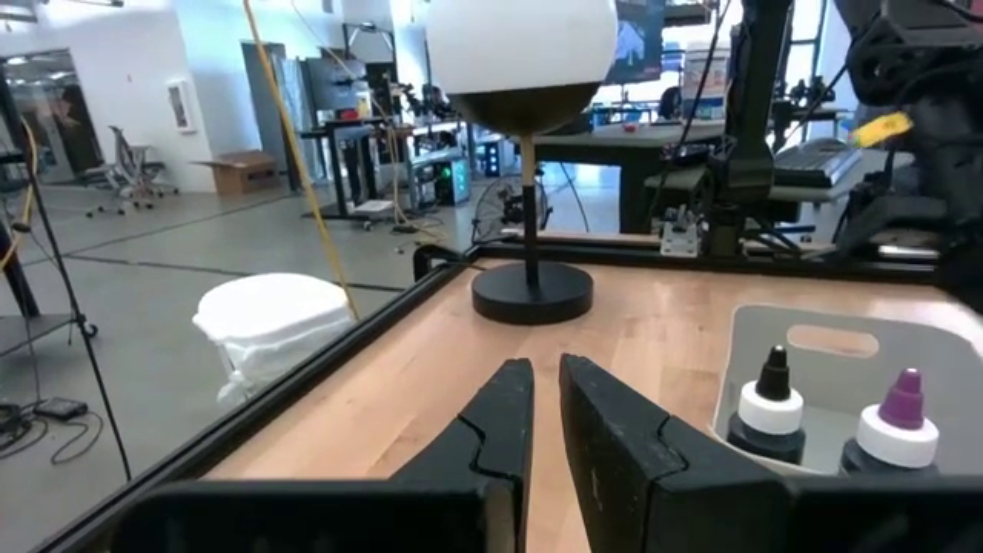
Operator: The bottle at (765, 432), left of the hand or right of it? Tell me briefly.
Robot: Aligning the TCP with the bottle at (765, 432) requires a shift to the right.
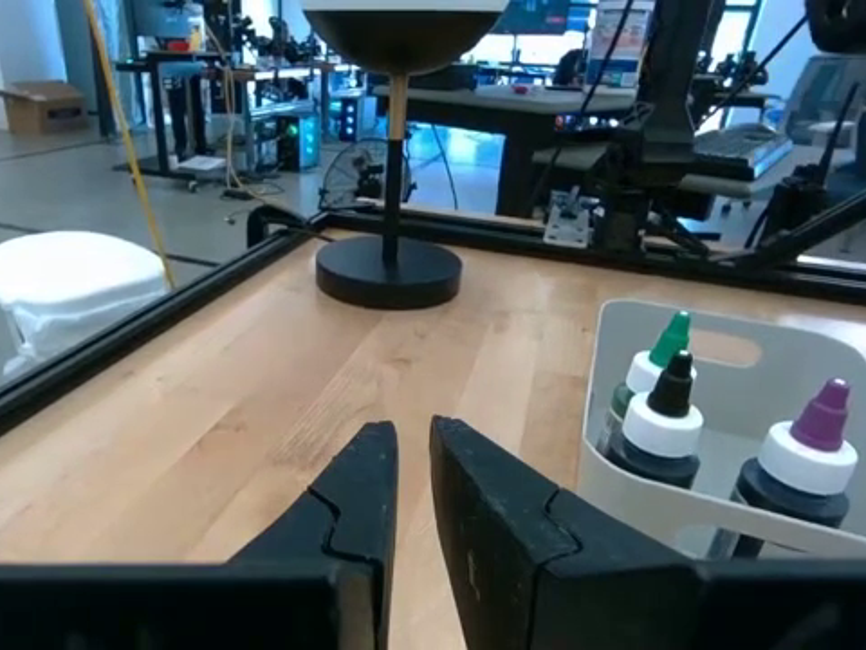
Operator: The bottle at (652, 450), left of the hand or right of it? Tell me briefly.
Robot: Aligning the TCP with the bottle at (652, 450) requires a shift to the right.
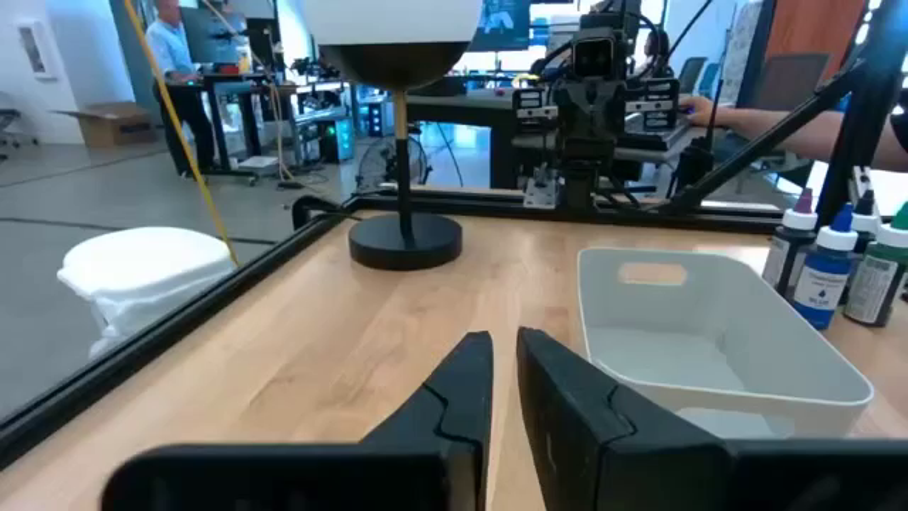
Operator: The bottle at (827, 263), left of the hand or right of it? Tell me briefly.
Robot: Aligning the TCP with the bottle at (827, 263) requires a shift to the right.
